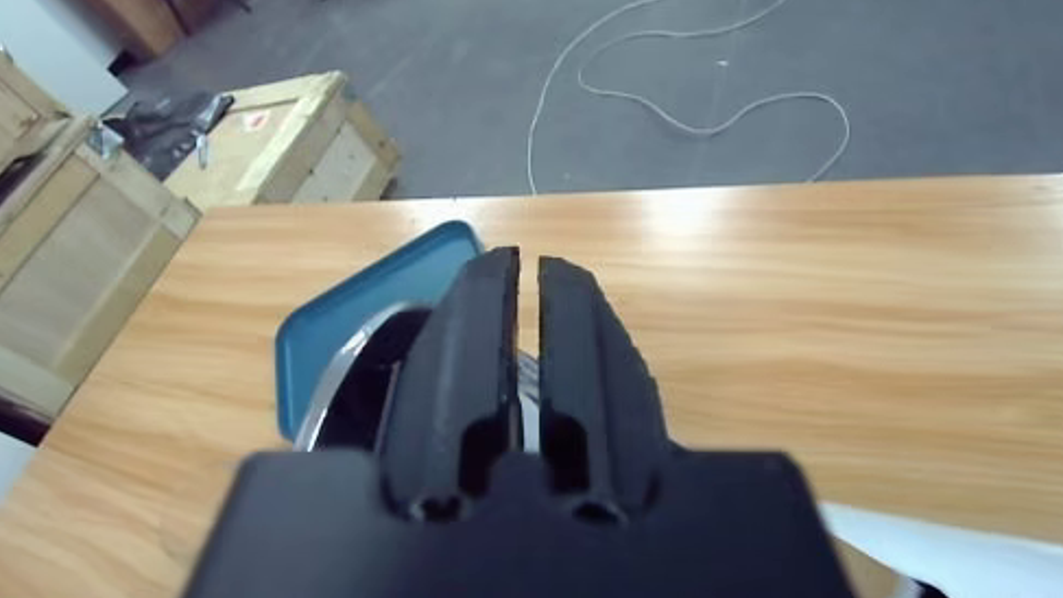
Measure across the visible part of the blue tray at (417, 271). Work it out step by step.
Real size: about 23.6 cm
Opposite edges: (277, 390), (454, 221)
Size in pixels = sqrt((454 - 277)^2 + (390 - 221)^2) = 245 px
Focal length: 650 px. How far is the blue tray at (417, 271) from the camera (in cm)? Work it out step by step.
Depth = focal length * real size / size in pixels = 650 * 23.6 / 245 = 62.6 cm
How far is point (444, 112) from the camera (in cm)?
226.9
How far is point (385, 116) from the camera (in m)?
2.416
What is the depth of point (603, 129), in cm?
185.6
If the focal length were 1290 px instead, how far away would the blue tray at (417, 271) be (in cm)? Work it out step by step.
Depth = focal length * real size / size in pixels = 1290 * 23.6 / 245 = 124.3 cm
